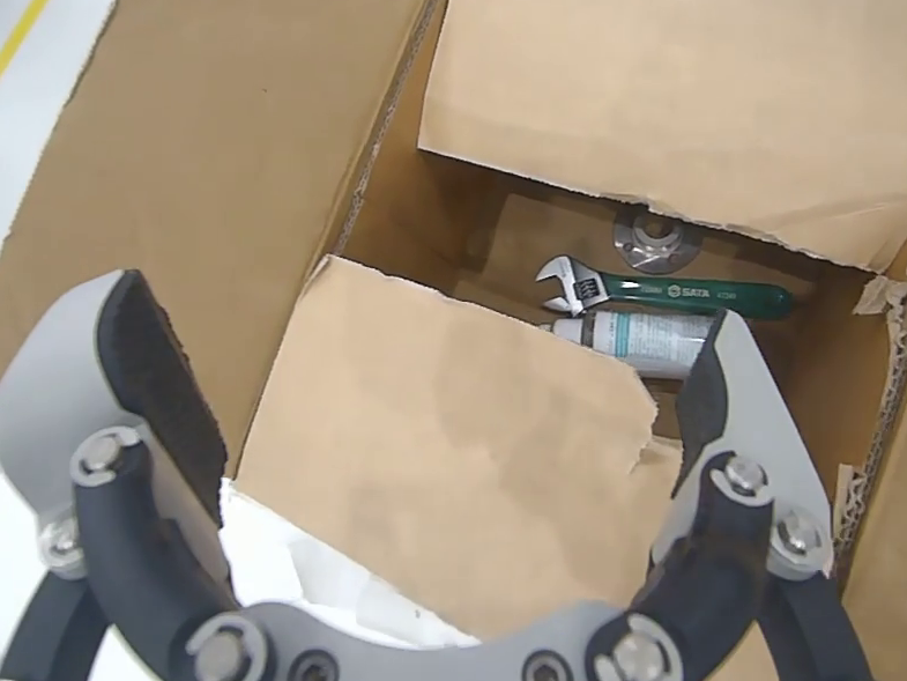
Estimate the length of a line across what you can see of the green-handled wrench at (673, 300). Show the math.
Physical span ≈ 13.3 cm
Opposite edges: (561, 284), (785, 316)
Span in the image = sqrt((785 - 561)^2 + (316 - 284)^2) = 226 px
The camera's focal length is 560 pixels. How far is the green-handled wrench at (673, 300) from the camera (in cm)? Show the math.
Distance = focal length * physical span / span in the image = 560 * 13.3 / 226 = 33.0 cm
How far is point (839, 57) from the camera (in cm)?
21.3
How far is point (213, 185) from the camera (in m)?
0.246
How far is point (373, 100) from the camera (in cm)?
27.2
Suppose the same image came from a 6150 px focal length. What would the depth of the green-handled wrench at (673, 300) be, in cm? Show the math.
Distance = focal length * physical span / span in the image = 6150 * 13.3 / 226 = 361.9 cm
